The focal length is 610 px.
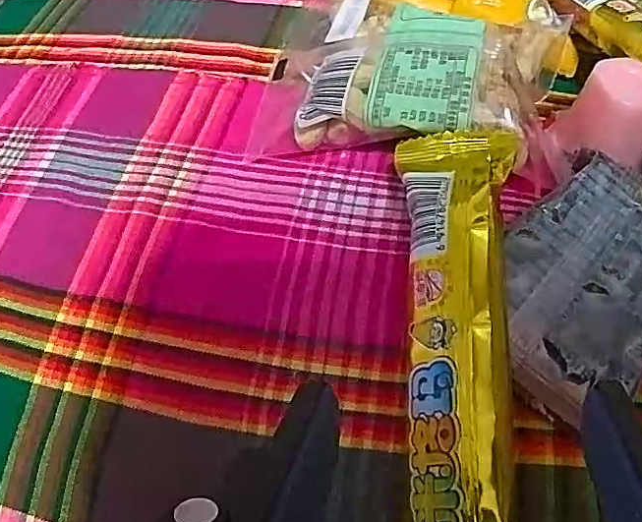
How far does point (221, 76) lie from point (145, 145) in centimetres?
4.6

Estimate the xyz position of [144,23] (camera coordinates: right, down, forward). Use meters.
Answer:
(-0.088, -0.109, 0.261)

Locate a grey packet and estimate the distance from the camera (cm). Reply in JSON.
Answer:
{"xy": [592, 270], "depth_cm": 16.0}

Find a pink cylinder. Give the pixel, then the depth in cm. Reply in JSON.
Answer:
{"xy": [615, 107], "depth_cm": 17.4}

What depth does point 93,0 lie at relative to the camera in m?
0.276

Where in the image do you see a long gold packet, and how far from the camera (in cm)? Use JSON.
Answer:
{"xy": [453, 369], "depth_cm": 13.5}

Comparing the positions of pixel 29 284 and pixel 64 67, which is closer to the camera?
pixel 29 284

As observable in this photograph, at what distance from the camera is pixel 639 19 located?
0.188 meters

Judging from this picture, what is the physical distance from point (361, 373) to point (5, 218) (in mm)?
136

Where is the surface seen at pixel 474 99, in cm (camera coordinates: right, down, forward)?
(4.5, -4.9, 17.4)

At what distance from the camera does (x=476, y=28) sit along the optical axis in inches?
7.03

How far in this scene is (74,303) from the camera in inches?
6.93

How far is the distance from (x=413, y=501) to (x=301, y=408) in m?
0.039

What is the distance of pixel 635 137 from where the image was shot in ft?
0.592

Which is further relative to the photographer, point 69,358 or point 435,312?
point 69,358

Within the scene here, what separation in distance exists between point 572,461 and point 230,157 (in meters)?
0.148

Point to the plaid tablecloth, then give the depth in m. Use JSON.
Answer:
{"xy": [17, 222], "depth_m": 0.194}

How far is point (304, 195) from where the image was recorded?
7.83 inches

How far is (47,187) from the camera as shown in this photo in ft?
0.666

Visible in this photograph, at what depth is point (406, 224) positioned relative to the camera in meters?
0.191

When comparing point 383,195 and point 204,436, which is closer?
point 204,436
